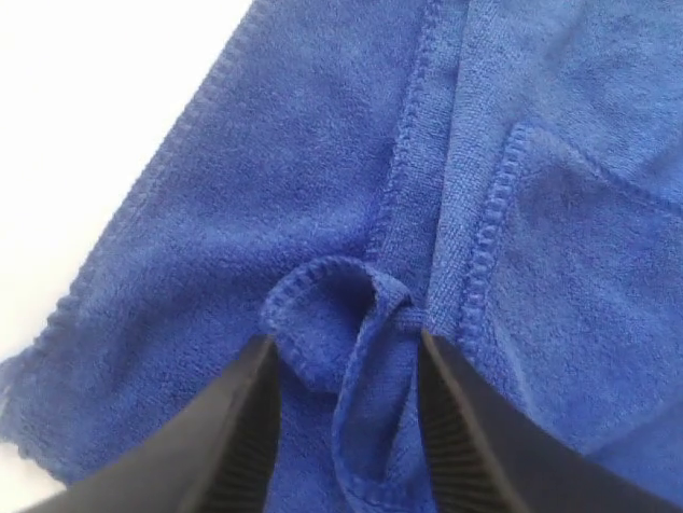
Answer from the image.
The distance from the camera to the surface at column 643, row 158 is 8.0 inches.
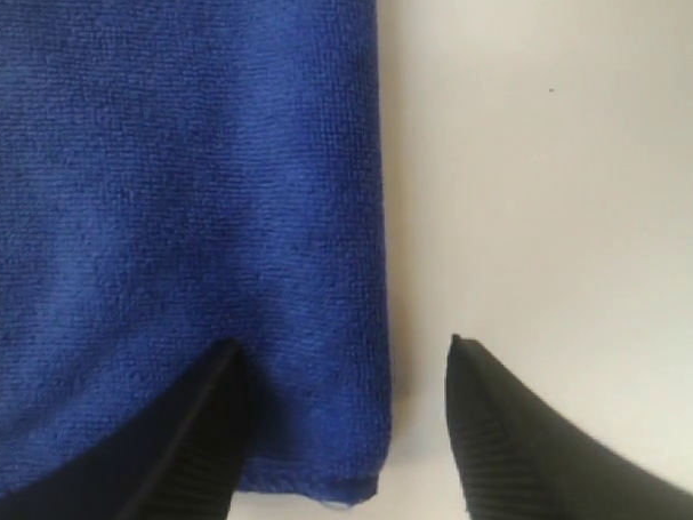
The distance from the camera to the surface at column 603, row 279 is 5.4 inches.
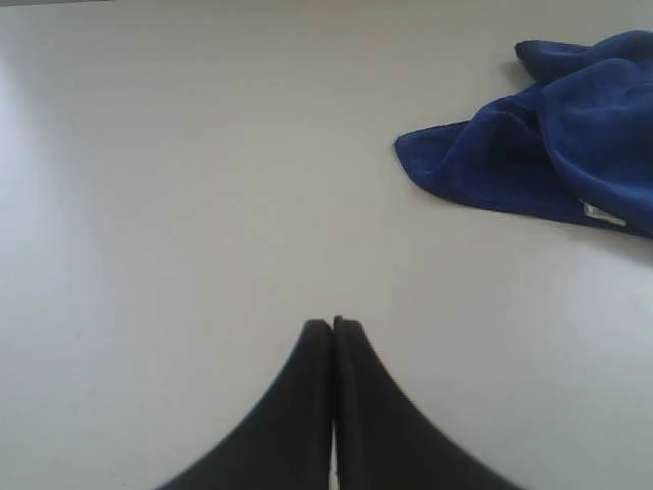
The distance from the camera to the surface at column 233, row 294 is 11.2 inches.
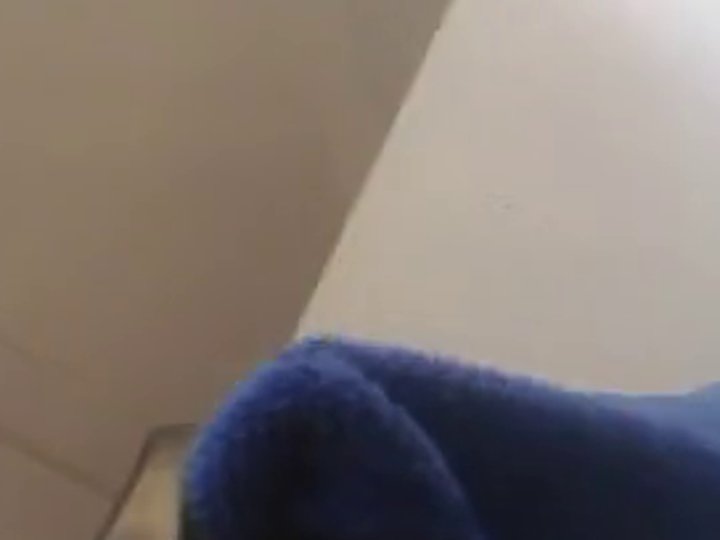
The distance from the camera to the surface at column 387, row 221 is 23.1 inches.
